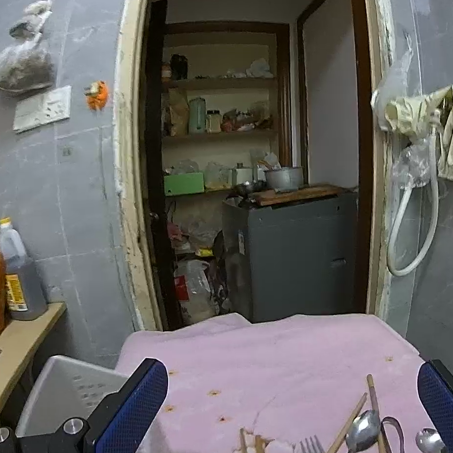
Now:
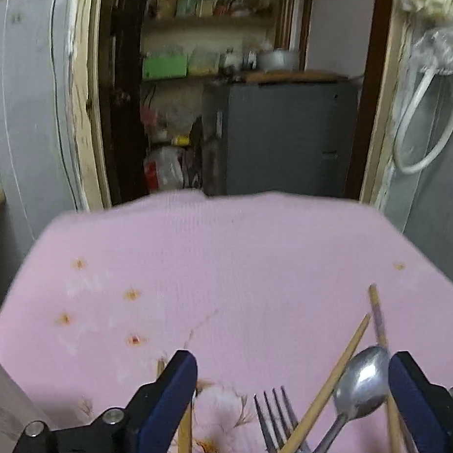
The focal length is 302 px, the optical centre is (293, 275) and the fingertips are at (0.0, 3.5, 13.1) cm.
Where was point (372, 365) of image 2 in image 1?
[366, 421]
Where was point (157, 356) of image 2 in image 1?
[239, 427]
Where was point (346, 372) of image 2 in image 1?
[352, 425]
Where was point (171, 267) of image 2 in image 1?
[237, 374]
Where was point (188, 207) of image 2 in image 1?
[239, 331]
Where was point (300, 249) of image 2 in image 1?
[320, 356]
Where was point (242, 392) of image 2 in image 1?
[293, 442]
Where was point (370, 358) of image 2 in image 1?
[365, 417]
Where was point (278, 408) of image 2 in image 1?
[314, 447]
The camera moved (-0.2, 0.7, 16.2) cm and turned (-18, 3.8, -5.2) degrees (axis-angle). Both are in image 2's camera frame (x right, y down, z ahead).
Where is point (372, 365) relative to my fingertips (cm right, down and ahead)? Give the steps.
Match in image 1: (366, 421)
Lens distortion: too large to triangulate
Depth by eye ≈ 19.3 cm
Right of the camera ≈ 5.3 cm
Down from the camera ≈ 6.0 cm
From the fingertips = (right, down, depth) − fingertips = (5.3, 6.0, 19.3) − (0.0, 3.5, 13.1) = (5.3, 2.5, 6.2) cm
Between the fingers? no
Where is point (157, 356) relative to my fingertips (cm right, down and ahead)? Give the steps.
Match in image 1: (239, 427)
Lens distortion: large, but it has little effect on this depth
Without the rotation = (239, 427) rotated by (18, -3.8, 5.2) degrees = (216, 317)
Parallax in x = 216 − 157 = 59 px
Pixels from centre = 216 − 293 = -77 px
Depth = (focal length × move right − pixels from centre × move ahead) / parallax = (302 × (-0.2) − (-77) × 16.2) / 59 = (-60.4 − (-1247.4)) / 59 = 1187 / 59 = 20.1 cm
Right of the camera ≈ -10.0 cm
Down from the camera ≈ 6.0 cm
From the fingertips = (right, down, depth) − fingertips = (-10.0, 6.0, 20.1) − (0.0, 3.5, 13.1) = (-10.0, 2.5, 7.0) cm
Between the fingers? no
